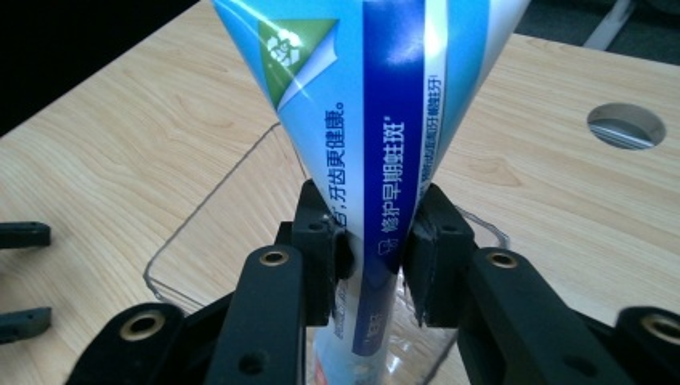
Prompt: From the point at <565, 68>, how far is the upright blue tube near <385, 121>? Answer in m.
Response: 0.327 m

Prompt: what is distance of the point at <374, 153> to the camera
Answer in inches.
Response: Roughly 2.6 in.

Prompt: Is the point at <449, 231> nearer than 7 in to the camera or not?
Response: Yes.

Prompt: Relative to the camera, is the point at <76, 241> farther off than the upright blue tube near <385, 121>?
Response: Yes.

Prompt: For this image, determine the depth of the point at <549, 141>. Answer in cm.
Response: The point at <549, 141> sits about 26.7 cm away.

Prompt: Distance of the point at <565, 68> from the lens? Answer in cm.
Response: Somewhere near 30.9 cm.

